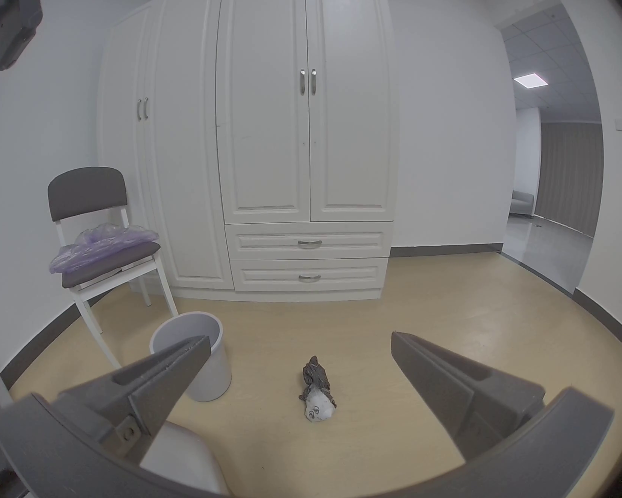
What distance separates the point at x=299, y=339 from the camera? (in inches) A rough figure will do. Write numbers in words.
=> thirty-two inches
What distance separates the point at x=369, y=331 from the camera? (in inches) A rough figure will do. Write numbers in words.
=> thirty-three inches
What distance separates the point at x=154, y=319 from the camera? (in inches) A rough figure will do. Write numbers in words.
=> thirty-two inches
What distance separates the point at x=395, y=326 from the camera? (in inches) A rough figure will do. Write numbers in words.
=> thirty-four inches
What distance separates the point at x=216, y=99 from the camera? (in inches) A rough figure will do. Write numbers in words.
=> twenty-five inches
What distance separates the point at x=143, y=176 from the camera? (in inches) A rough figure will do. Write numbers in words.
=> twenty-nine inches
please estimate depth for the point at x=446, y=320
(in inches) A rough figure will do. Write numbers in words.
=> thirty-four inches
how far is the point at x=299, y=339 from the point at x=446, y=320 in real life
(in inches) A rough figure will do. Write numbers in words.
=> thirty inches
